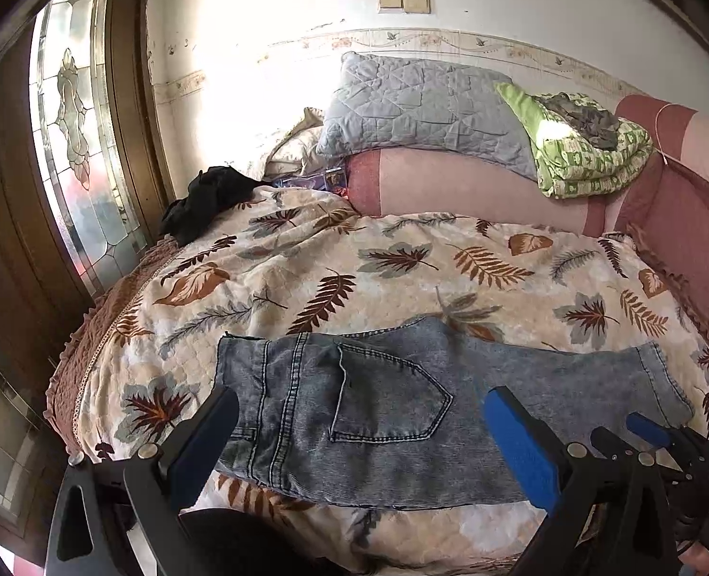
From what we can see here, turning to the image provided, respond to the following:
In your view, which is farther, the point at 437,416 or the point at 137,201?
the point at 137,201

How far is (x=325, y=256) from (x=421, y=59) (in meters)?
0.722

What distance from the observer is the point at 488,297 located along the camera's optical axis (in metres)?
0.456

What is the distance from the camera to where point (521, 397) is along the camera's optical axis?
0.286 meters

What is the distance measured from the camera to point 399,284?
1.616ft

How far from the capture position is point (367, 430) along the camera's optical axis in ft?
0.843

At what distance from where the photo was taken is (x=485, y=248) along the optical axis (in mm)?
584

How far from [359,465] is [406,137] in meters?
0.730

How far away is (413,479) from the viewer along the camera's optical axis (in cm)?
21.2

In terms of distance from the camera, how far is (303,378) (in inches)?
11.42

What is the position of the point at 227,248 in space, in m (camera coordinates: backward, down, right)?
(-0.626, -0.094, -0.294)

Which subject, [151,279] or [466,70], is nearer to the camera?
[151,279]

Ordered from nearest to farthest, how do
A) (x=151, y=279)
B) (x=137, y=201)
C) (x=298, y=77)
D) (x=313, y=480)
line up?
(x=313, y=480)
(x=151, y=279)
(x=298, y=77)
(x=137, y=201)

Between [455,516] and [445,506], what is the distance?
3.6cm

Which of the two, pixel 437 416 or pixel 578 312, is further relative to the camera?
pixel 578 312

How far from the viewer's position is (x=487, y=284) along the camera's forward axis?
0.483 metres

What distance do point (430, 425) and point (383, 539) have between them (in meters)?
0.129

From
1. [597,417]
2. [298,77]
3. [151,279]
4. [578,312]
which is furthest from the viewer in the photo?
[298,77]

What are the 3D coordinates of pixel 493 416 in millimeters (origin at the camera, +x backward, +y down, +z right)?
(-93, 47, 52)

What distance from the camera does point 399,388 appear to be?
29.7cm

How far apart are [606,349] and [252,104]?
4.172 feet

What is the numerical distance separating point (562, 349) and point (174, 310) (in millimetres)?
649

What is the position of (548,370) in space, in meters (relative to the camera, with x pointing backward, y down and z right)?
(-0.309, 0.105, 0.253)
